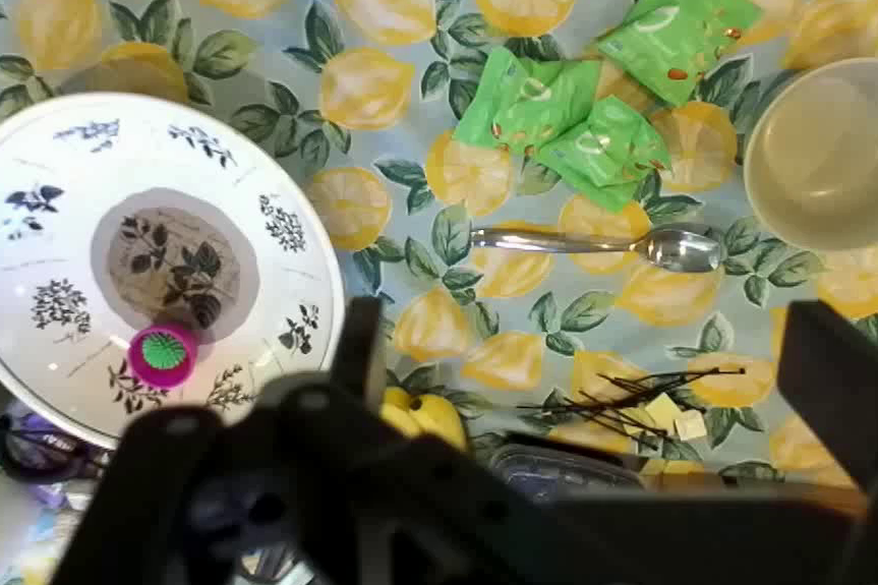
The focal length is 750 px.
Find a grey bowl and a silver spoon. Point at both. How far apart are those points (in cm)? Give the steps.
Grey bowl: pixel (851, 154), depth ~ 58.0 cm
Silver spoon: pixel (576, 242), depth ~ 63.6 cm
Offset in the image plane ~ 21.5 cm
Depth offset = 63.6 - 58.0 = 5.6 cm
Distance = sqrt(offset in the image plane**2 + depth offset**2) = sqrt(21.5**2 + 5.6**2) = 22.2 cm
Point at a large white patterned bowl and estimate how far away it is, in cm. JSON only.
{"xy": [48, 210], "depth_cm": 63.9}
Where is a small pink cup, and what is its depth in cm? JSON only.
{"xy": [161, 356], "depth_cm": 66.7}
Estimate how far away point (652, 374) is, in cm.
68.2
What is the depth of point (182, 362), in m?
0.67
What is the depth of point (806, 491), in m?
0.70
